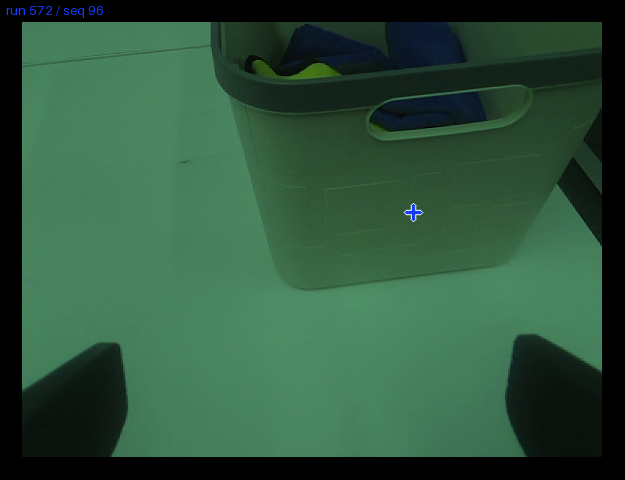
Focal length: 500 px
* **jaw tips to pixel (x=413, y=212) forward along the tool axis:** 24 cm
